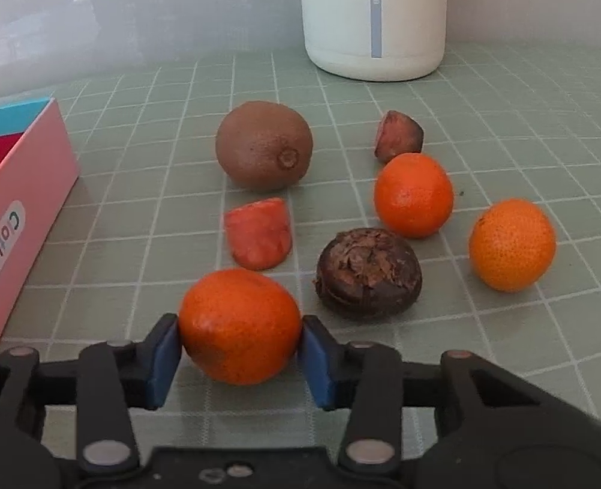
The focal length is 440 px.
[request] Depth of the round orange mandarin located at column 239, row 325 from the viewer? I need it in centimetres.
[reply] It's roughly 11.6 cm from the lens.
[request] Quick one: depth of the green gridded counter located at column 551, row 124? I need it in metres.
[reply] About 0.290 m from the camera.
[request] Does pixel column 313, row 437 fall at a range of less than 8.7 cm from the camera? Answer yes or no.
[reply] no
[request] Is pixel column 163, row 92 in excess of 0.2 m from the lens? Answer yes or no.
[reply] yes
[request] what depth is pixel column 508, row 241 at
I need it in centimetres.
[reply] Close to 16.3 cm.
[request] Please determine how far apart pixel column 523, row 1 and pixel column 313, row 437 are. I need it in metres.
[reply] About 0.492 m, straight-line.
